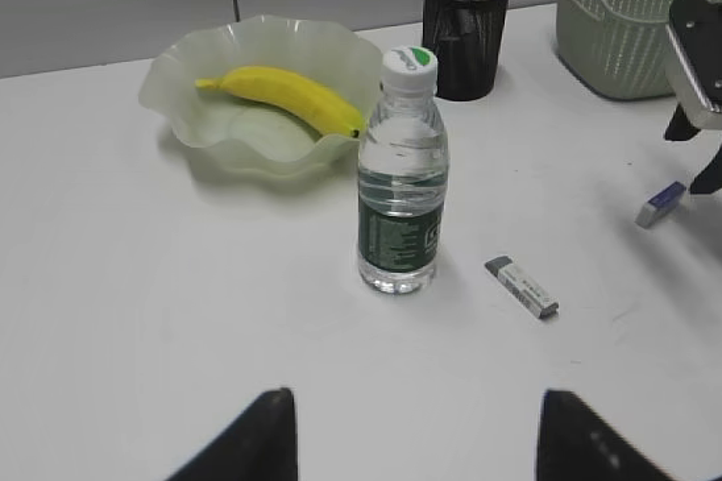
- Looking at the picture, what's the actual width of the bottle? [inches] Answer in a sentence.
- From the image, the width of the bottle is estimated at 2 inches.
